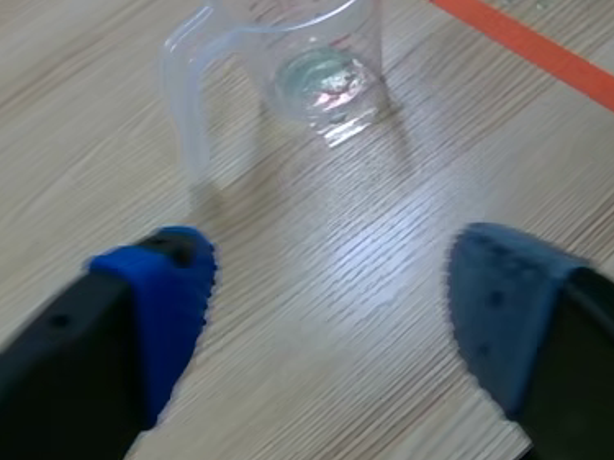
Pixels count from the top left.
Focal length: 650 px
1. Straight-line distance, the surface at <565, 457> to the surface at <251, 308>?
About 8.9 inches
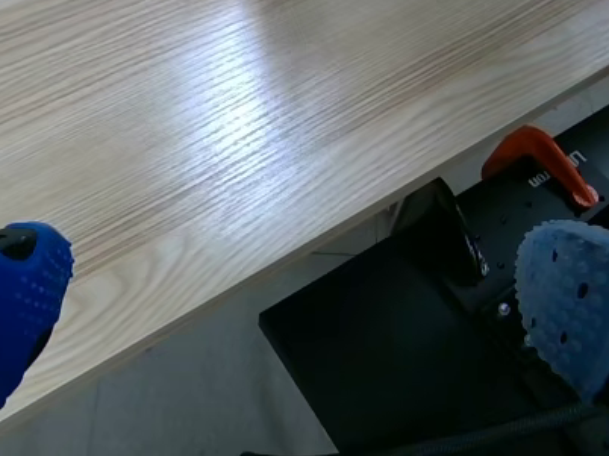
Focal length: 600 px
2. Straight-line distance, the orange clamp seen at <530, 152> to the surface at <329, 146>?
About 13.6 inches
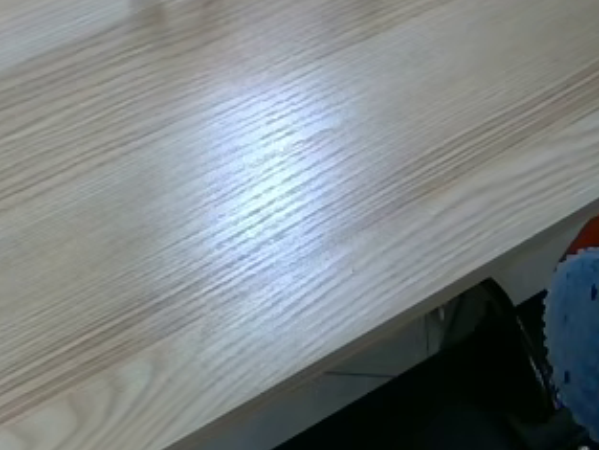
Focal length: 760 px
3. Straight-line distance, the table seen at <64, 125> to the surface at <584, 198>?
About 8.7 inches
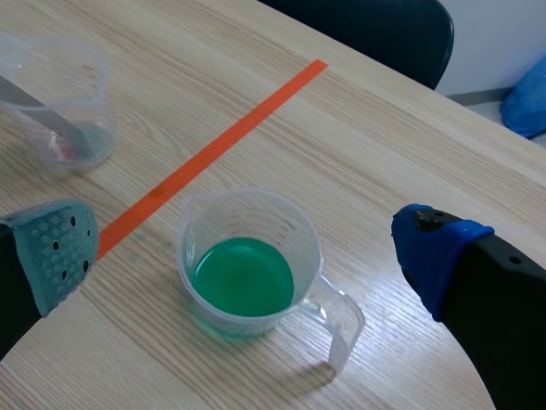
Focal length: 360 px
4. Straight-line distance, the surface at <281, 405> to the bench seen at <421, 126>?
About 14.5 inches
